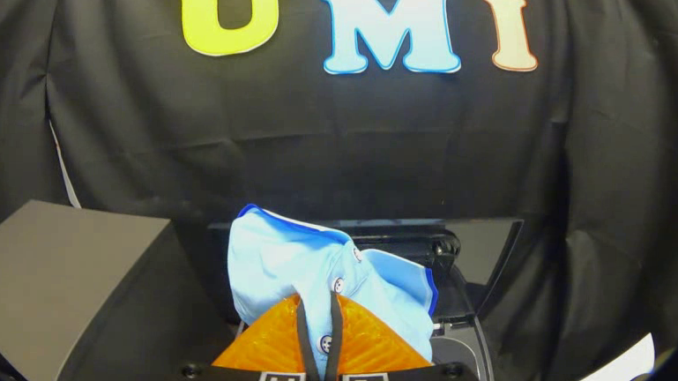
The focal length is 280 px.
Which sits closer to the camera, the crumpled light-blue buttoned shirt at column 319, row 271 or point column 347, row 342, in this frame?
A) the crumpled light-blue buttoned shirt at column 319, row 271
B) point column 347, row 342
B
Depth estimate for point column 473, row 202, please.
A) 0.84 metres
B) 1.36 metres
A
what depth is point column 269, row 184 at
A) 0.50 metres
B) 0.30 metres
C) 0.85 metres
C
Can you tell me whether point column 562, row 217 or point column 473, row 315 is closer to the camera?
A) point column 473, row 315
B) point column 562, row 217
A
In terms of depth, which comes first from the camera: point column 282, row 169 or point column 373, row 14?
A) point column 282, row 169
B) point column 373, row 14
B
